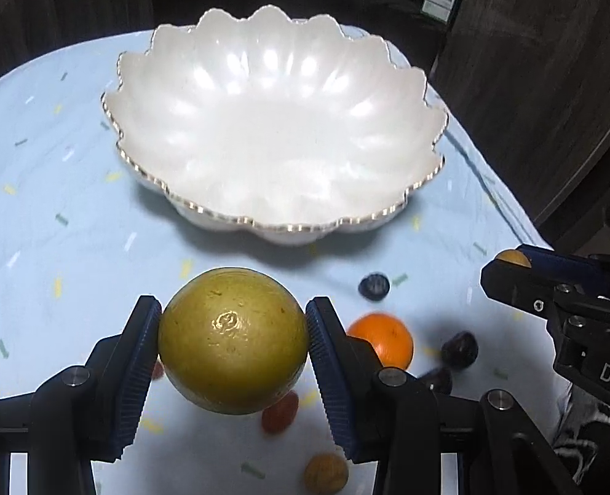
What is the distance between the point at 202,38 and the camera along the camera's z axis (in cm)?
33.2

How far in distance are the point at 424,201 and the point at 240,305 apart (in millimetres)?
267

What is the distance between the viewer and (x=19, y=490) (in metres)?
0.149

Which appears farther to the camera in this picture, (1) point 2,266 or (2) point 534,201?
(2) point 534,201

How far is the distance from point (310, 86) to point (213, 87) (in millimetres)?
101

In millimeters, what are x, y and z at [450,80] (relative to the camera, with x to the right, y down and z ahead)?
(245, -256, 534)

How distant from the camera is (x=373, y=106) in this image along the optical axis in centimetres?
35.3

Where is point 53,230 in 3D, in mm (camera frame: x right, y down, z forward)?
(-193, -10, 246)

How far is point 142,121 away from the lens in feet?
0.919

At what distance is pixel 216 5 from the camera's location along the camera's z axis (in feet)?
1.961

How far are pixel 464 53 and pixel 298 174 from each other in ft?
1.267

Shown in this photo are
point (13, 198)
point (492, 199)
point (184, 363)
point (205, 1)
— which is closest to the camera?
point (184, 363)

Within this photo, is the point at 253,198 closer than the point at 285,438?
No

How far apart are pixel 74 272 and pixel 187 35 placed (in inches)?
10.04

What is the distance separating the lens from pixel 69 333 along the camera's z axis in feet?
0.697

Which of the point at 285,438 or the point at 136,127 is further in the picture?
the point at 136,127

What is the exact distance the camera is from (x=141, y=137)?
0.268 metres

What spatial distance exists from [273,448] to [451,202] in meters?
0.254

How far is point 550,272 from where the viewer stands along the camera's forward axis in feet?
0.506

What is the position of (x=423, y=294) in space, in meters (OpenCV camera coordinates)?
(0.093, 0.037, 0.281)

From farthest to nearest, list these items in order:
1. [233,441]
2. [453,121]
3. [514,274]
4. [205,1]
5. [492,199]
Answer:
[205,1] → [453,121] → [492,199] → [233,441] → [514,274]

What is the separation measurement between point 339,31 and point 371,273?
258mm

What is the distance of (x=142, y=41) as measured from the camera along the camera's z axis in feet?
1.280
